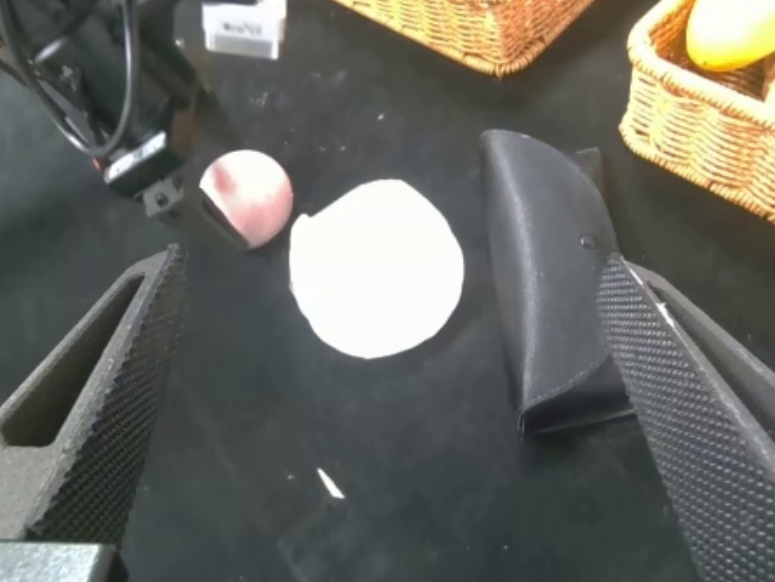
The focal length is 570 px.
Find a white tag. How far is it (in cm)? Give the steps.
Pixel: (242, 28)
Edge pixels: (202, 19), (284, 19)
Span in the image = 284 - 202 = 82 px
True span ≈ 4.1 cm
Distance from the camera = focal length × true span / span in the image = 570 × 4.1 / 82 = 28.5 cm
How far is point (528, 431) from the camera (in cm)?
27.6
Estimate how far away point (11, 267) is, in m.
0.490
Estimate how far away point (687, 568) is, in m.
0.242
